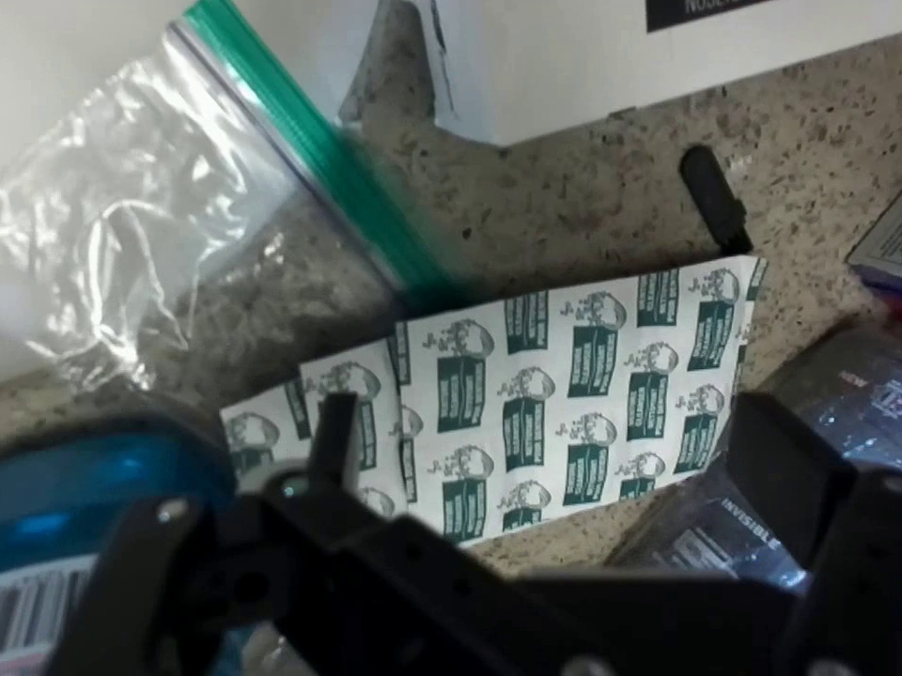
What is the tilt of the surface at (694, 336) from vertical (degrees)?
88
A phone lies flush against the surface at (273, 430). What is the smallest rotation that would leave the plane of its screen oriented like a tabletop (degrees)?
5
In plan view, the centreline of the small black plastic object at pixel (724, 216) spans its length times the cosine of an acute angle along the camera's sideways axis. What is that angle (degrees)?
54
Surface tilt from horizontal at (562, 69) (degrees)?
5
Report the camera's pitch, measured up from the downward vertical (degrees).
31
